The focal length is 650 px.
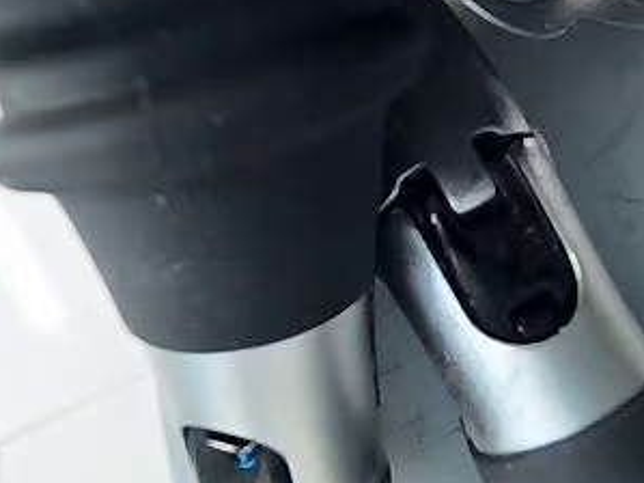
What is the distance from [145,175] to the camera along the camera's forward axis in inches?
2.43

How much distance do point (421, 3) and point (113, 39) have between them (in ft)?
0.12

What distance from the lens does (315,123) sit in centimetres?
5.9

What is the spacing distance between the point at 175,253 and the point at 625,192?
0.194ft

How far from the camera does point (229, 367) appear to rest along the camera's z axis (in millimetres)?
70

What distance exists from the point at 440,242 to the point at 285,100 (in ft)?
0.07

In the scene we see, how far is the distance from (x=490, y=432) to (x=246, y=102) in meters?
0.05

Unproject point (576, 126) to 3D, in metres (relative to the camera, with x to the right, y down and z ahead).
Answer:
(0.034, -0.015, 0.085)

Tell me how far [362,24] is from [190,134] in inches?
0.72

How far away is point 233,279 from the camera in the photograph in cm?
6.8

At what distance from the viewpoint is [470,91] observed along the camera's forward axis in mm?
71

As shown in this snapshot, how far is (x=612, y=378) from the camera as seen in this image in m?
0.07

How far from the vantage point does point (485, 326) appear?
6.7 centimetres

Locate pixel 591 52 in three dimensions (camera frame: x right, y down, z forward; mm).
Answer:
(37, -26, 89)

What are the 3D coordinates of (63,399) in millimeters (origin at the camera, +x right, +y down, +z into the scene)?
(-261, 162, 667)

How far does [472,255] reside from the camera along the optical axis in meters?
0.07

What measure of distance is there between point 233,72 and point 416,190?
0.02 m

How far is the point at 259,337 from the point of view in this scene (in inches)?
2.71
